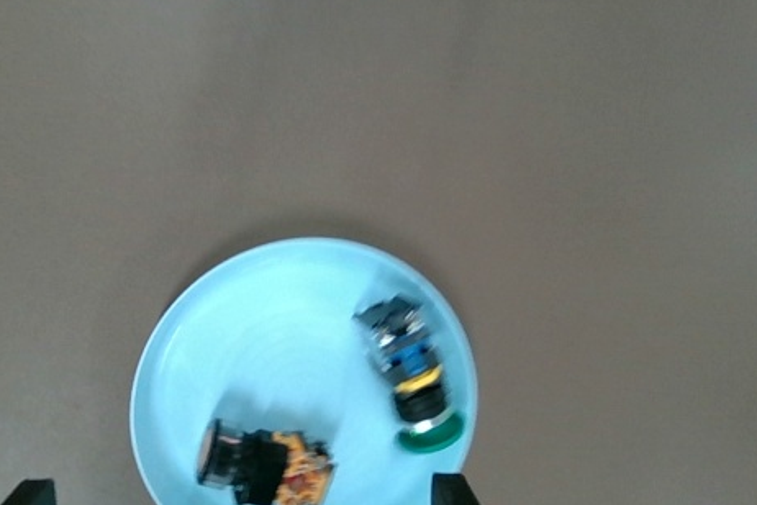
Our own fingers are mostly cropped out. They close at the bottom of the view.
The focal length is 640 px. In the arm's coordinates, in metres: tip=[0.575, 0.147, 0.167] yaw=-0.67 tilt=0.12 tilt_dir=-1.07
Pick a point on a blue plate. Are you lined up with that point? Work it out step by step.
Blue plate: at (258, 350)
Spot straight below the gripper: (230, 323)
Offset right in the picture ≈ 0.014 m
Offset up in the picture ≈ -0.016 m
Picture right, in the arm's axes = (cos(yaw), sin(yaw)) = (cos(-0.67), sin(-0.67)) = (0.784, -0.621)
Picture up, in the arm's axes = (-sin(yaw), cos(yaw)) = (0.621, 0.784)
Move = offset right * picture right + offset up * picture up = 0.014 * (0.784, -0.621) + (-0.016) * (0.621, 0.784) = (0.001, -0.021) m
Goal = tip + move = (0.575, 0.147) + (0.001, -0.021) = (0.576, 0.126) m
Length of the move = sqrt(0.001^2 + (-0.021)^2) = 0.021 m
Lined up (within 0.02 m)? 0.021 >= 0.02, so no
